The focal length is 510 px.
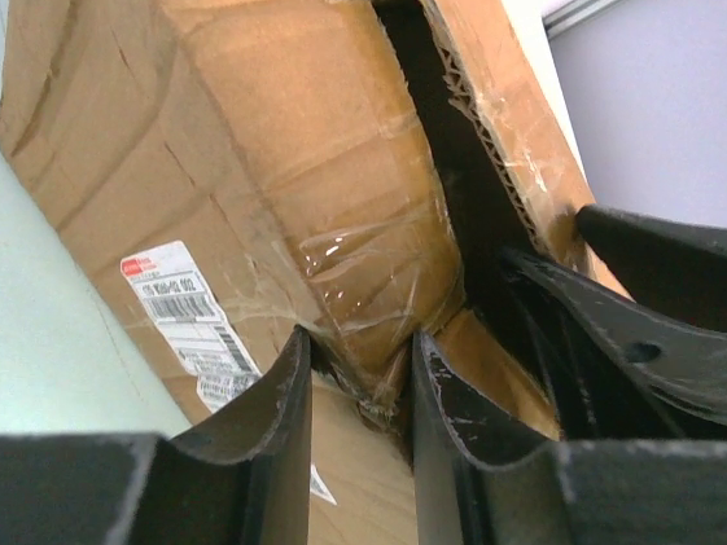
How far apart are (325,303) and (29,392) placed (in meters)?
0.192

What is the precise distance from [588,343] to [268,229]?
8.2cm

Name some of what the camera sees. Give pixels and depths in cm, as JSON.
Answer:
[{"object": "white label", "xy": [192, 317], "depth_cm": 19.1}, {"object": "express box", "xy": [276, 149], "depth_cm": 11.6}]

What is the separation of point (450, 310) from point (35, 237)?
0.692ft

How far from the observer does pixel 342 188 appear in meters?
0.125

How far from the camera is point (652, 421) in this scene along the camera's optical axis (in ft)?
0.333

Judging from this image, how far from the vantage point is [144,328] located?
9.52 inches

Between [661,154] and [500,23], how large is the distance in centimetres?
68.9

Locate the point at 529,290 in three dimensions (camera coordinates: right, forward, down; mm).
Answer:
(51, 157, 6)

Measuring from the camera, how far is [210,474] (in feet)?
0.149

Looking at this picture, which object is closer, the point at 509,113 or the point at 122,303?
the point at 509,113

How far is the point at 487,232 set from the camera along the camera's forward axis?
173 millimetres

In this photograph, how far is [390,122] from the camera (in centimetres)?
13.8

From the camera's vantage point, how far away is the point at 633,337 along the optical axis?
11.5 cm

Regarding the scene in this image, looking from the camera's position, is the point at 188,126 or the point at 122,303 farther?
the point at 122,303

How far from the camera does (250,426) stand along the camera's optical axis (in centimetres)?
8.2

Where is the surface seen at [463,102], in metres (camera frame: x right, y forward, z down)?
(0.030, 0.155, -0.052)

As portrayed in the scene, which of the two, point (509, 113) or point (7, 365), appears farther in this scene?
point (7, 365)
